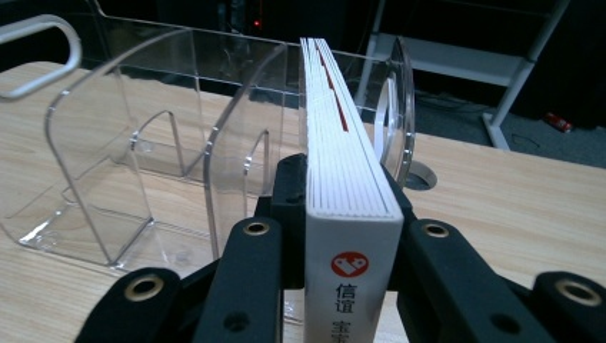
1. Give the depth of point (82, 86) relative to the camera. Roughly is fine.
Roughly 0.16 m from the viewpoint.
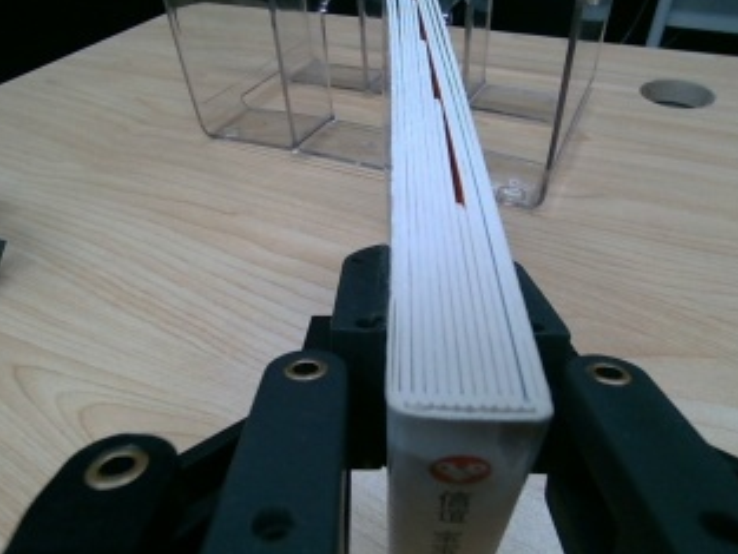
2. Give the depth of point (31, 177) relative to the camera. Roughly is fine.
Roughly 0.35 m from the viewpoint.
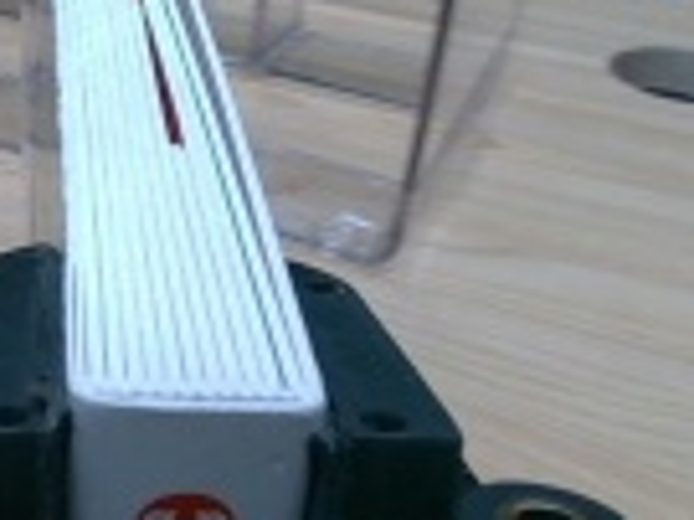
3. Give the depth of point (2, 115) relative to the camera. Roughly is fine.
Roughly 0.36 m from the viewpoint.
